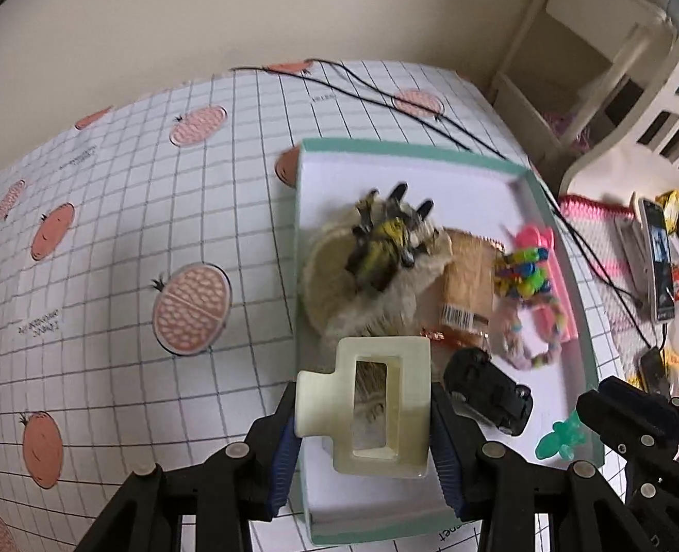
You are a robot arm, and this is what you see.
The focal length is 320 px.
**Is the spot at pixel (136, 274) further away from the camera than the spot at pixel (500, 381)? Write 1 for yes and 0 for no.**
1

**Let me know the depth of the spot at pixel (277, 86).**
I'd estimate 34.0 cm.

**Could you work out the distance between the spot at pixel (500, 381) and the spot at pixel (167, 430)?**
22.8 cm or so.

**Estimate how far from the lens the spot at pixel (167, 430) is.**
17.5 cm from the camera.

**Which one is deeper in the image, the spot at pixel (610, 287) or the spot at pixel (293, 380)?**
The spot at pixel (610, 287) lies farther out.

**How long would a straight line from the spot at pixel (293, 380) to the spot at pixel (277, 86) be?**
Around 33.9 cm, point to point.

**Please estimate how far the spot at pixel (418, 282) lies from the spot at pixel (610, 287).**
It's about 27.0 cm.

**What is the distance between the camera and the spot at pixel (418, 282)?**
About 19.9 cm.

